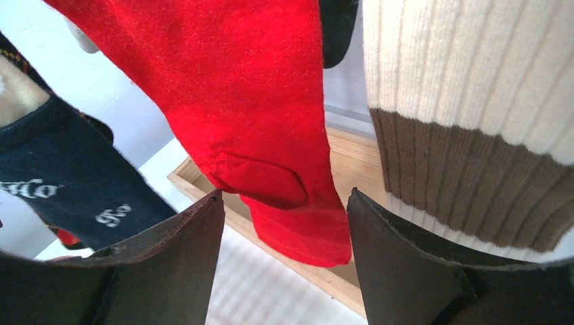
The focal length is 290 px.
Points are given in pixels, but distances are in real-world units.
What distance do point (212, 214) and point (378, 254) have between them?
0.222 feet

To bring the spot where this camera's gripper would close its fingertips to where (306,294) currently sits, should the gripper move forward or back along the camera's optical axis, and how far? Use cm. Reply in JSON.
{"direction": "forward", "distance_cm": 24.9}

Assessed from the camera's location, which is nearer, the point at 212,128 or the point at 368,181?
the point at 212,128

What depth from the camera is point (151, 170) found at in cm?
69.1

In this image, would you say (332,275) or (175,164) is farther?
(175,164)

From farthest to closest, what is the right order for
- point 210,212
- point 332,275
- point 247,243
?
point 247,243 → point 332,275 → point 210,212

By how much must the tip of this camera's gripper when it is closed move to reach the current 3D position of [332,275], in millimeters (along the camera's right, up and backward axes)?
(54, -122, -206)

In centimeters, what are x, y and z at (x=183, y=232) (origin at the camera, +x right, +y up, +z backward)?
(-3.3, -2.2, -9.1)

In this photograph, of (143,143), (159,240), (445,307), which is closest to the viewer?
(445,307)

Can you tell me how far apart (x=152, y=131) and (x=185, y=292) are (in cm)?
76.6

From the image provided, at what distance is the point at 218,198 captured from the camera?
0.136 meters

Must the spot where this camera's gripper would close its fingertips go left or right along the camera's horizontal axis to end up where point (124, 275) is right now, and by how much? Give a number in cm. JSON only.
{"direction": "left", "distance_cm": 3.1}

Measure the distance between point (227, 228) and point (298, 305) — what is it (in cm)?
18.9

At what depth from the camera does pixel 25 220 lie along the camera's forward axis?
64.0 cm

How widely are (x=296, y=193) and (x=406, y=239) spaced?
0.064m

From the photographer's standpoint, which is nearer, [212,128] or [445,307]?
[445,307]

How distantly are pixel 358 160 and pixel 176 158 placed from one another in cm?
43.2

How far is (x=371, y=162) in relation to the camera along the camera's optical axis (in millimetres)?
501

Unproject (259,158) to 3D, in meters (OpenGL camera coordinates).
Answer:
(-0.014, 0.002, -0.134)

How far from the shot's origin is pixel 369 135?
0.510 metres

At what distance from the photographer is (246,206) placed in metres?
0.521

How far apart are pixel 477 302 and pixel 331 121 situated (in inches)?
22.84

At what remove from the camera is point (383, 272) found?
0.096m

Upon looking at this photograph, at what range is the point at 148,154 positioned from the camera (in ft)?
2.573

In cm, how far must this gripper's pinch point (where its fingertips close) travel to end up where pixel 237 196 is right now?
41.7

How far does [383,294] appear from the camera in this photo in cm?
9.7

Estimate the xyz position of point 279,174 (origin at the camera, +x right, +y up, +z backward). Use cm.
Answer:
(-0.5, -0.6, -13.7)
